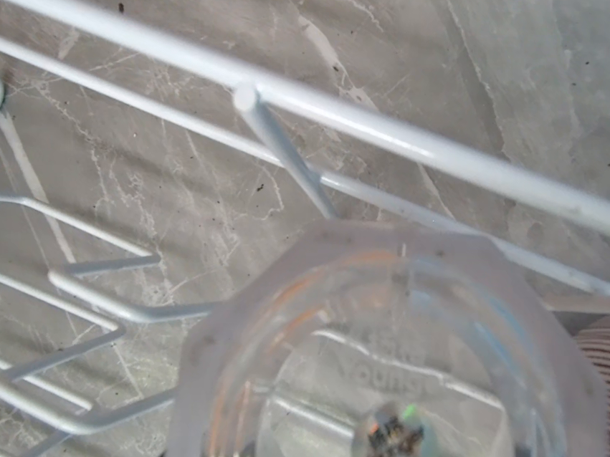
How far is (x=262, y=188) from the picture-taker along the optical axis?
19.5 centimetres

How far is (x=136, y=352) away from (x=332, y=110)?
16.0 cm

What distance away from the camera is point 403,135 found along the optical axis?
72 mm

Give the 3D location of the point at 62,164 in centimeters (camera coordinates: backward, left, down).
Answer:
(-21.3, 9.6, -2.6)

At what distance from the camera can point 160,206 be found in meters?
0.204

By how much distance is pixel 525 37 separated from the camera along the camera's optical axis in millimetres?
172

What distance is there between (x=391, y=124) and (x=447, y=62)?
12.3cm

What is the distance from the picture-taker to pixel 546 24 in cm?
17.0

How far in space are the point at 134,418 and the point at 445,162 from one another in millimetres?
177

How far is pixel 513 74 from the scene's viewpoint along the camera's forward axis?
0.173m

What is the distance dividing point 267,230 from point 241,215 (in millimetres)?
12

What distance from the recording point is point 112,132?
20.9cm

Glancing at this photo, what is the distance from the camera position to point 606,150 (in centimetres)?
16.5

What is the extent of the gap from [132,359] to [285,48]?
0.423ft

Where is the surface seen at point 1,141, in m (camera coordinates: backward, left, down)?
(-0.219, 0.122, -0.035)

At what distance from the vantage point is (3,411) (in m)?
0.218

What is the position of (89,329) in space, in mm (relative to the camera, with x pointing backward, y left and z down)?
(-211, 82, 35)
